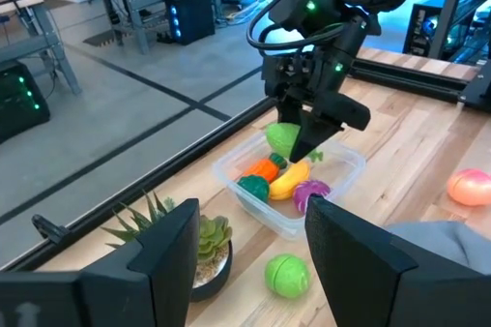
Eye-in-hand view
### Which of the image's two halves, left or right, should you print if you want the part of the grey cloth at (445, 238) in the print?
right

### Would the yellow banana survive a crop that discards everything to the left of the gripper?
yes

